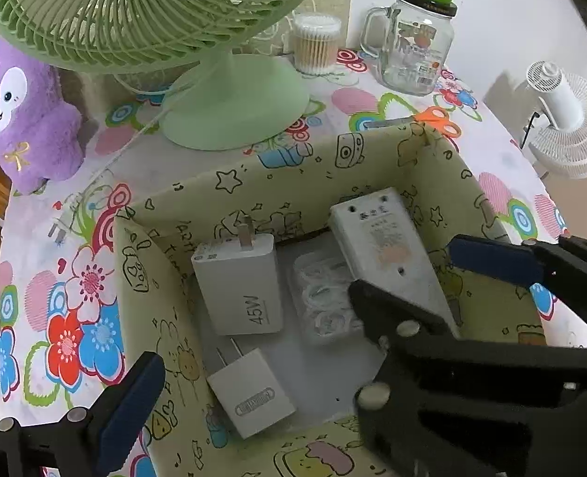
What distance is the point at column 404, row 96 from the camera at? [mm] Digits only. 321
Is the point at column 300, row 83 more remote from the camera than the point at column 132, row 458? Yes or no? yes
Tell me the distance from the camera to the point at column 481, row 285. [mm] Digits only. 144
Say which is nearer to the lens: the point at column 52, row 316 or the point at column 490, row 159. point at column 52, row 316
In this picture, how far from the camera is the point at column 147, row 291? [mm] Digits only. 128
